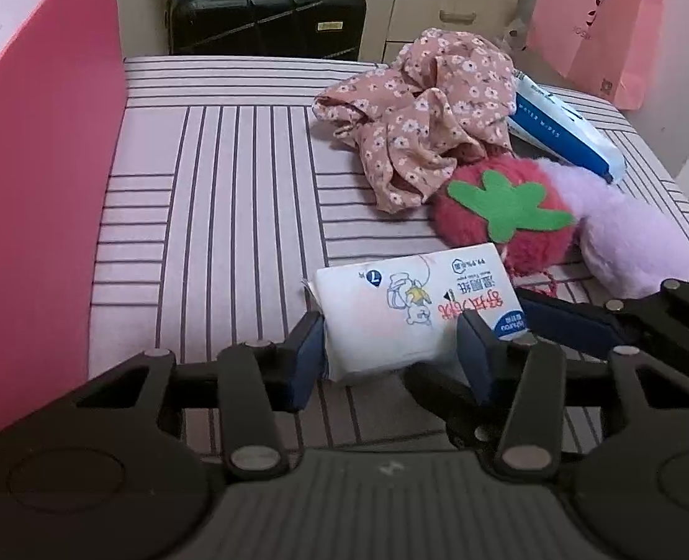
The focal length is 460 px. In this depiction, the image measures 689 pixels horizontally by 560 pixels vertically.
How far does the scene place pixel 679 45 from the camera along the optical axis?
55.9 cm

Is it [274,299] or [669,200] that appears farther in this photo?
[669,200]

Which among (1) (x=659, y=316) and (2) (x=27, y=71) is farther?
(1) (x=659, y=316)

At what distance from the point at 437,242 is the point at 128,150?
0.171 metres

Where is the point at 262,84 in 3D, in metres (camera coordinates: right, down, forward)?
(-0.055, -0.123, 0.275)

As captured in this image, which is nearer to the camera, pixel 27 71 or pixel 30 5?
pixel 27 71

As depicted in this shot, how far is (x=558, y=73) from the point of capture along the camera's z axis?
84.7 cm

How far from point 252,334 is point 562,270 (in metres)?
0.155

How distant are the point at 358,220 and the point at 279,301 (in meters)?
0.059

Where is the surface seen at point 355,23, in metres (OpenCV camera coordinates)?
(0.012, -0.454, 0.739)

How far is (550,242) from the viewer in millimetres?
192

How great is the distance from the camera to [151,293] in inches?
7.14

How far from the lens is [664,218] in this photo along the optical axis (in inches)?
7.57

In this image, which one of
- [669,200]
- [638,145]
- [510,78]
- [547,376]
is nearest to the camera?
[547,376]

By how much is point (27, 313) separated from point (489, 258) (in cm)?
16.8

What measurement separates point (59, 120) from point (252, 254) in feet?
0.328

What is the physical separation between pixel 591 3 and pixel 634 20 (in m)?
0.135

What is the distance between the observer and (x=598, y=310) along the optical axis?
15.6cm

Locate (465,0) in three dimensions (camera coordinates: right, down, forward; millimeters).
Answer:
(289, -679, 960)

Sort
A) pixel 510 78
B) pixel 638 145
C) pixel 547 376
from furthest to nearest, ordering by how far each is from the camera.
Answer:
pixel 638 145 > pixel 510 78 > pixel 547 376

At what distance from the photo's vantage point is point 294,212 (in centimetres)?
21.8

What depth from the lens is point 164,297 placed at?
0.182 metres

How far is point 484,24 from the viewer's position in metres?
1.028
